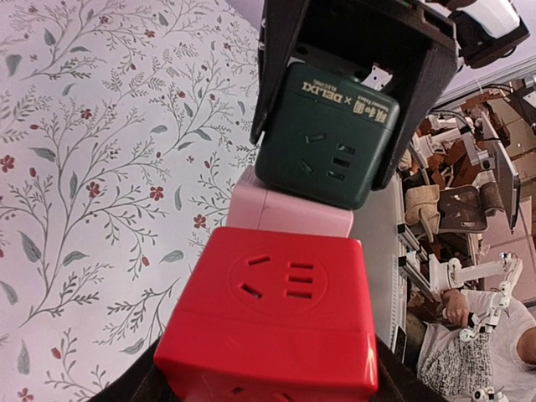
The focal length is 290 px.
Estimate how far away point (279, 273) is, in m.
0.089
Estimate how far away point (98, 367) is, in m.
0.203
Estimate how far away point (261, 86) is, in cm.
11.7
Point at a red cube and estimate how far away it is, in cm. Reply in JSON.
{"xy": [270, 324], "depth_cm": 7.2}
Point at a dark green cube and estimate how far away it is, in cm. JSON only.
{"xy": [330, 125], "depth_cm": 11.8}
